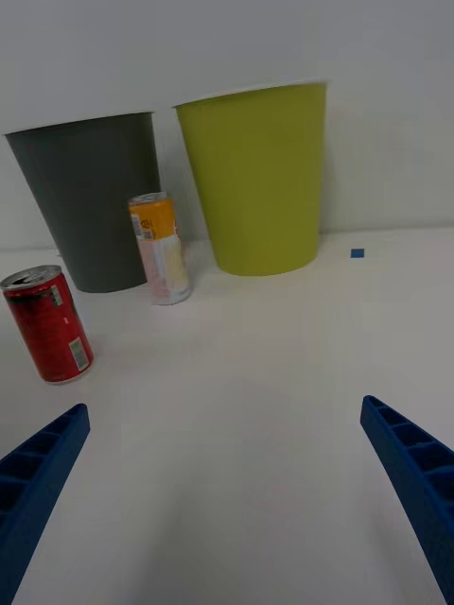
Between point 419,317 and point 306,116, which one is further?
point 306,116

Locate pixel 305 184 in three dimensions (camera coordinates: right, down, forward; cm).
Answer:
(10.2, -15.1, 47.2)

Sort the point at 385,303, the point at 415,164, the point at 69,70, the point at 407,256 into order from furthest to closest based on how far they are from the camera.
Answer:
the point at 69,70 > the point at 415,164 > the point at 407,256 > the point at 385,303

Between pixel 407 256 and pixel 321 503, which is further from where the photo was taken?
pixel 407 256

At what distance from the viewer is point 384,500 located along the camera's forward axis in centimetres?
20.9

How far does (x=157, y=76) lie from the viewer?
1.918 ft

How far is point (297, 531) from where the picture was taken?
201 mm

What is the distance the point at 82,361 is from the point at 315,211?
355 millimetres

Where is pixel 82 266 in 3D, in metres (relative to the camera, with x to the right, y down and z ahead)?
(-0.203, -0.053, 0.526)

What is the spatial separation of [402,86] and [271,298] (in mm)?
358

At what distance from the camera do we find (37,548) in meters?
0.214

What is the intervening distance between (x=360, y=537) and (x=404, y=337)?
0.657 ft

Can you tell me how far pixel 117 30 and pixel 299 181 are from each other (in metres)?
0.390

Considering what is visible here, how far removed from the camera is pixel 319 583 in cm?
17.8

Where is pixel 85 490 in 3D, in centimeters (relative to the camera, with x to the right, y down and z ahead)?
(-9.3, 12.4, 24.4)

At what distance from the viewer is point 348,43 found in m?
0.503

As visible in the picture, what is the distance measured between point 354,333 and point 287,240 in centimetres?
18.0

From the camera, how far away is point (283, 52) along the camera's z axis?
526 millimetres

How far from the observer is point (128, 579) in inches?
7.55

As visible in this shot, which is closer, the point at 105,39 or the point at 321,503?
the point at 321,503

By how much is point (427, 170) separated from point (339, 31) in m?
0.234

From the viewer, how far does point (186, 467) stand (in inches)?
9.82

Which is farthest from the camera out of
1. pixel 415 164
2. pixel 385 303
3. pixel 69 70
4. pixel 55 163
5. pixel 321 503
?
pixel 69 70
